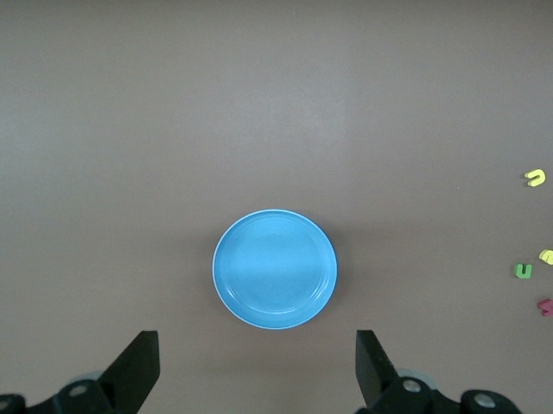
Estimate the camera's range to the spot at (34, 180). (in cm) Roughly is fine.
I'd say 55 centimetres.
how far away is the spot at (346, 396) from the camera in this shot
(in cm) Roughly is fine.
Maybe 58 centimetres.
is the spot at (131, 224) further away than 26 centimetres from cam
yep
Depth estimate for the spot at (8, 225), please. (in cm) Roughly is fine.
About 56 centimetres from the camera.
